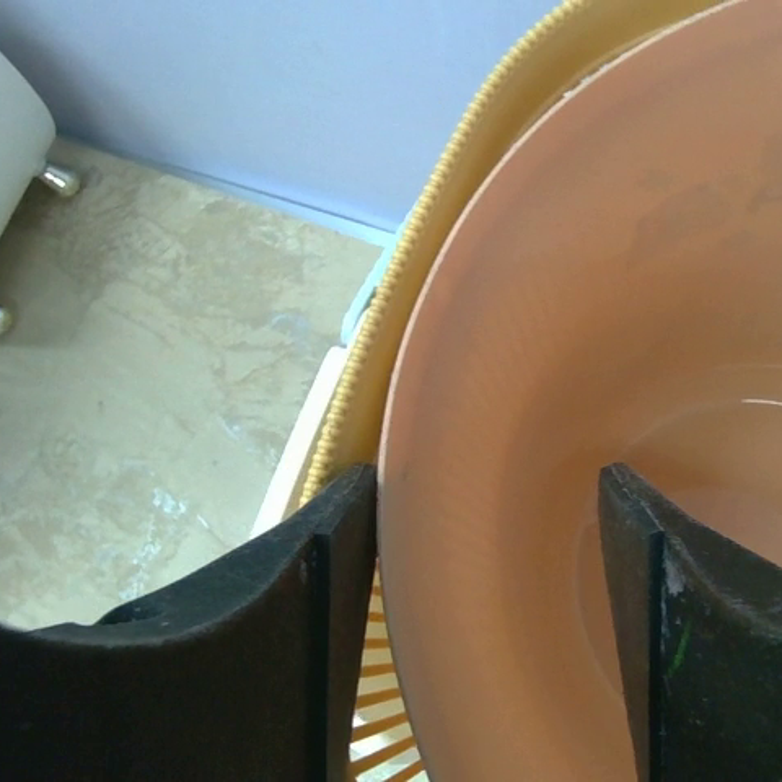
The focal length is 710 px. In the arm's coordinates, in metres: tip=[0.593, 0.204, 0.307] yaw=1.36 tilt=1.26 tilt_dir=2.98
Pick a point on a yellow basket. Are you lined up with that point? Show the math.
Yellow basket: at (533, 74)
Where the gripper would land if it went straight down: (489, 475)
Offset right in the image ~ 0.013 m
Offset up in the image ~ 0.089 m
Image right, in the arm's axes = (cos(yaw), sin(yaw)) = (cos(1.36), sin(1.36)) = (0.209, 0.978)
Image up, in the arm's axes = (-sin(yaw), cos(yaw)) = (-0.978, 0.209)
Move = offset right * image right + offset up * image up = 0.013 * (0.209, 0.978) + 0.089 * (-0.978, 0.209) = (-0.084, 0.031) m
Goal = tip + move = (0.593, 0.204) + (-0.084, 0.031) = (0.509, 0.235) m
Length of the move = sqrt((-0.084)**2 + 0.031**2) = 0.090 m
Lined up (within 0.02 m)? 0.090 >= 0.02, so no
